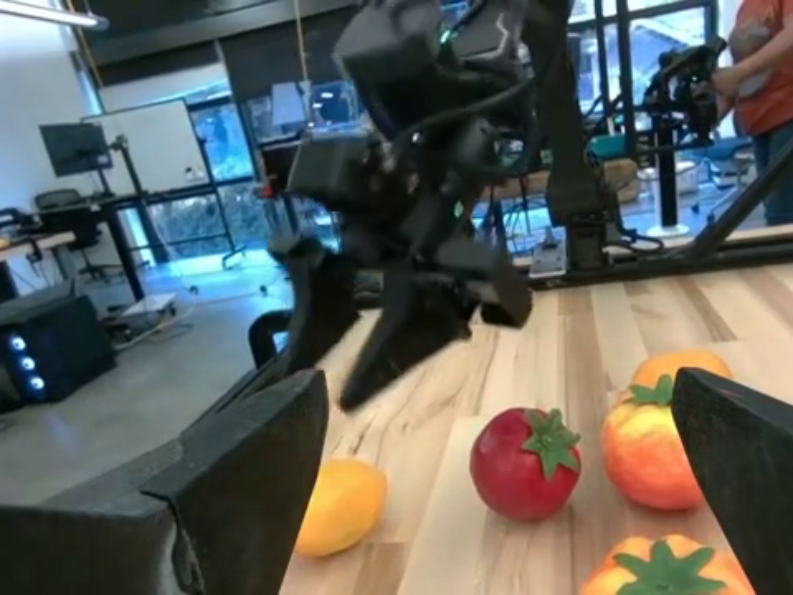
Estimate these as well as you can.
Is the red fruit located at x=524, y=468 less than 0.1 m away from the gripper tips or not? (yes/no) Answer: no
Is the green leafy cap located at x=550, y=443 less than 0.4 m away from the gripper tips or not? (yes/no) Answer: yes
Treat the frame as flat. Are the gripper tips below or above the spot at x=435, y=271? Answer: below
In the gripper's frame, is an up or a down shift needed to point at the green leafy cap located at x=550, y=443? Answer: down
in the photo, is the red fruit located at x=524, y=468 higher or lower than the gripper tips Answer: lower
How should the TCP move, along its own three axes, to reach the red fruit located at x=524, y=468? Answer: right by 0.032 m, down by 0.142 m and forward by 0.164 m
